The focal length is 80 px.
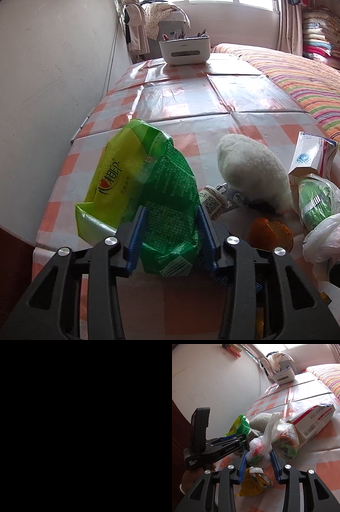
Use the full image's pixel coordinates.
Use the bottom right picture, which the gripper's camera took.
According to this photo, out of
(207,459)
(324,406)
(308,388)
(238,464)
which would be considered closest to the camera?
(238,464)

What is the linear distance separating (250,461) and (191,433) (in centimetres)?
11.9

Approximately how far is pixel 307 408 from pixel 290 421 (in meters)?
0.14

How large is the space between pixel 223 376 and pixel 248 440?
0.83 meters

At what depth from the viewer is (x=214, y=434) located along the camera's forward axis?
584 millimetres

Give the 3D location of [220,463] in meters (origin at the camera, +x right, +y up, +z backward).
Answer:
(-0.158, -0.156, -0.302)

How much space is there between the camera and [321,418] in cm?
14.0

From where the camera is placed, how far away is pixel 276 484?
4.92 inches

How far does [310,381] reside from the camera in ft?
1.21

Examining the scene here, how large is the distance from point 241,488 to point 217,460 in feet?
0.26

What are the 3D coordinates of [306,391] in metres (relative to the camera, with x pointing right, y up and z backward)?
(0.244, 0.182, -0.305)

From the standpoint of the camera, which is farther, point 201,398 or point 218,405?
point 218,405

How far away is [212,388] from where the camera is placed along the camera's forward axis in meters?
0.59

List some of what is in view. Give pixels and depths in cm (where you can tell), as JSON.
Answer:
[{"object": "knotted clear plastic bag", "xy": [258, 447]}, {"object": "white cap", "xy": [256, 470], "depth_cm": 12.3}, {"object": "wrapper", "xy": [240, 425]}, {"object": "pink-and-white medicine box", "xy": [315, 423], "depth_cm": 14.3}]

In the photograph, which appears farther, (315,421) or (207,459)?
(315,421)

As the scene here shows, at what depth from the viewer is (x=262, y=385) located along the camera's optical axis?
46.80 inches

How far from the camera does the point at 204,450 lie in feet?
0.38

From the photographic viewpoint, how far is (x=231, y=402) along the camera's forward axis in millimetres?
734
